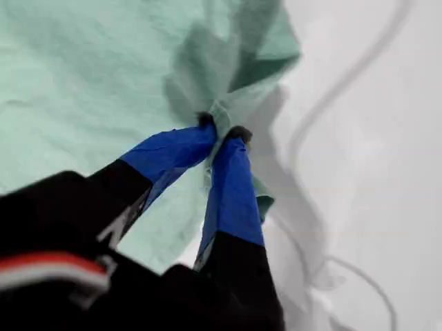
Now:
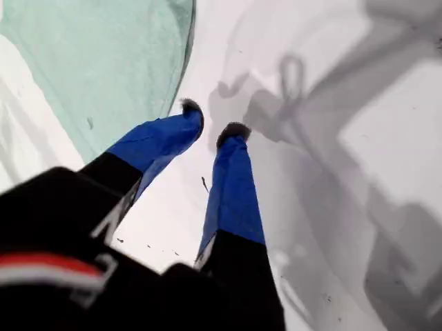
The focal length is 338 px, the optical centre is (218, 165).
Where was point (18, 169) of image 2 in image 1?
out of view
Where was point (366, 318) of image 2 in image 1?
out of view
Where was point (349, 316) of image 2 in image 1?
out of view
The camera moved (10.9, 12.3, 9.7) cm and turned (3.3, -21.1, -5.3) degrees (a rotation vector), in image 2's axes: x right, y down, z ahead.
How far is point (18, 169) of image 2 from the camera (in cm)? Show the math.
Same point in image 1: out of view, so can't triangulate
Depth by eye ≈ 55.4 cm
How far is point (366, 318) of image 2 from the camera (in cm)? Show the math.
Same point in image 1: out of view, so can't triangulate
Depth by eye ≈ 16.8 cm
